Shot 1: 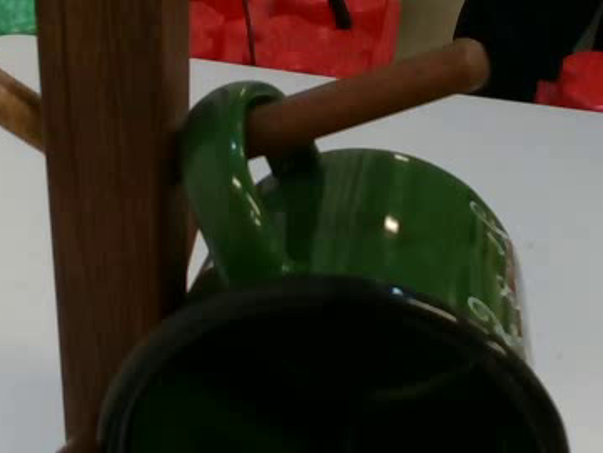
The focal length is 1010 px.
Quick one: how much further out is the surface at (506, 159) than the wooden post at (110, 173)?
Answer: 546 mm.
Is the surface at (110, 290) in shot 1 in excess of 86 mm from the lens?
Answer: Yes.
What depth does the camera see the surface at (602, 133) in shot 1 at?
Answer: 778 mm.
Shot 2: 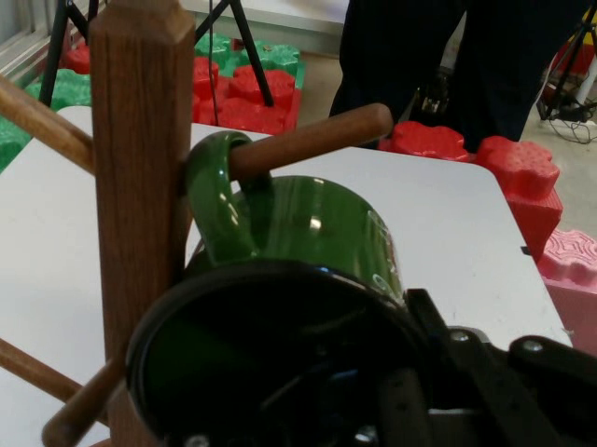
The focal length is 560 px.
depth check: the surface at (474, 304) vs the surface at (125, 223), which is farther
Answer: The surface at (474, 304).
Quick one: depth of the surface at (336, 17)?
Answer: 1289 mm.
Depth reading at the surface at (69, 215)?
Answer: 587 mm.
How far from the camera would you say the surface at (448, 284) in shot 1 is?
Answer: 185 mm.
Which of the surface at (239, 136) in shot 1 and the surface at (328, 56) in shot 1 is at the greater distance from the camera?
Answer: The surface at (328, 56) in shot 1.
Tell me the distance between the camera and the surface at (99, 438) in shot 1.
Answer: 204 mm.
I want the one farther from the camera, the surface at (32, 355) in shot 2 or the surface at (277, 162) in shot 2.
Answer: The surface at (32, 355) in shot 2.
